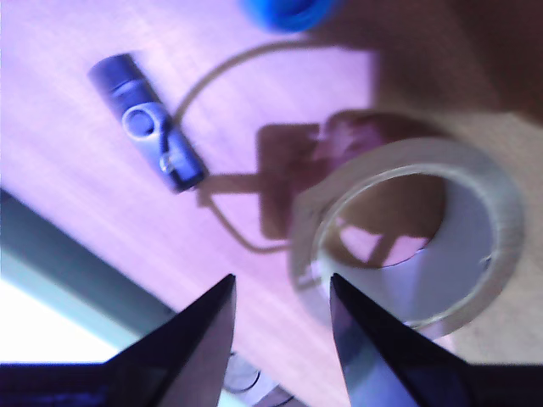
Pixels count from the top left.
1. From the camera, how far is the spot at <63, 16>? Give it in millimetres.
172mm
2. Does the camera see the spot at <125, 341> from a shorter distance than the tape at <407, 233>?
Nope
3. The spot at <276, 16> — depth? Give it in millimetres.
137mm
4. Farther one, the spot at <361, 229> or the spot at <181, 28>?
The spot at <361, 229>
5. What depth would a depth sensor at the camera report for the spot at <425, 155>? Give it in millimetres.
151mm
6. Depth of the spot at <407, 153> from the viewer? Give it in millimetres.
151mm
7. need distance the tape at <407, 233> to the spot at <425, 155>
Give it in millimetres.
81mm
